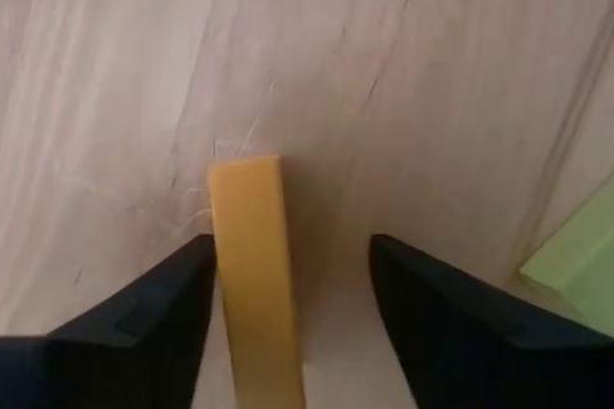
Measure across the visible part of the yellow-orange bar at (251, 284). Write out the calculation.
True size ~ 1.5 cm
Endpoints: (220, 288), (291, 281)
Size in pixels = sqrt((291 - 220)**2 + (288 - 281)**2) = 71 px
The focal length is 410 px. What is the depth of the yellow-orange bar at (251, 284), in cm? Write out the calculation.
Depth = focal length * true size / size in pixels = 410 * 1.5 / 71 = 8.7 cm
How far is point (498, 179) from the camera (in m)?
0.102
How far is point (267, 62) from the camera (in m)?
0.101
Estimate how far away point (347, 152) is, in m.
0.103
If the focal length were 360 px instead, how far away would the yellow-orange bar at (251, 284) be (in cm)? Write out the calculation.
Depth = focal length * true size / size in pixels = 360 * 1.5 / 71 = 7.6 cm
